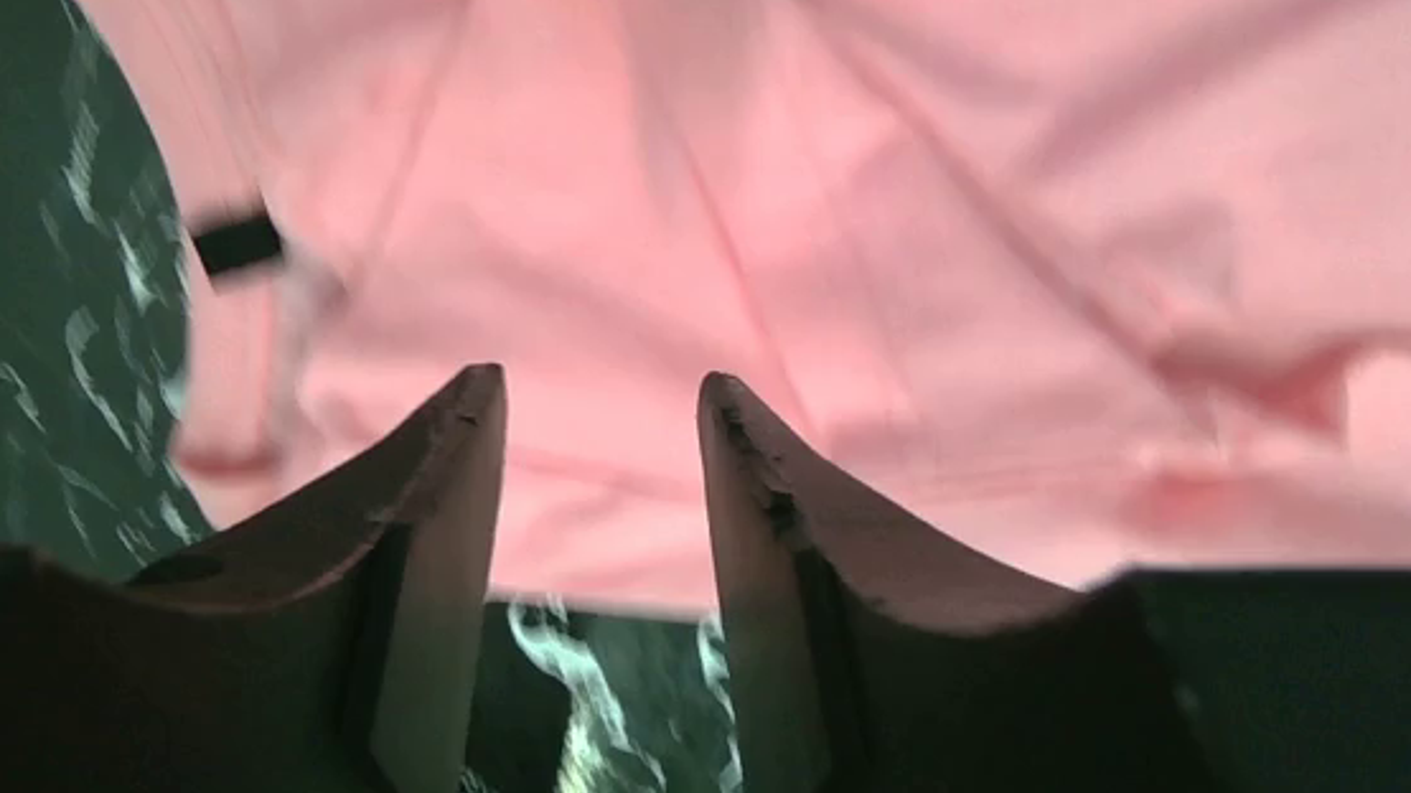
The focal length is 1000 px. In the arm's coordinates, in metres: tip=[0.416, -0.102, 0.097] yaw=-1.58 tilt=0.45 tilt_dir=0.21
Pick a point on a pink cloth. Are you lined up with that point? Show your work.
Pink cloth: at (944, 80)
Spot straight below the gripper: (637, 212)
Offset right in the image ≈ 0.061 m
Offset up in the image ≈ 0.032 m
Image right, in the arm's axes = (cos(yaw), sin(yaw)) = (cos(-1.58), sin(-1.58)) = (-0.009, -1.000)
Image up, in the arm's axes = (-sin(yaw), cos(yaw)) = (1.000, -0.009)
Move = offset right * image right + offset up * image up = 0.061 * (-0.009, -1.000) + 0.032 * (1.000, -0.009) = (0.031, -0.061) m
New position = tip + move = (0.416, -0.102) + (0.031, -0.061) = (0.447, -0.163) m
Length of the move = sqrt(0.031^2 + (-0.061)^2) = 0.068 m
Lined up (within 0.02 m)? 0.068 >= 0.02, so no
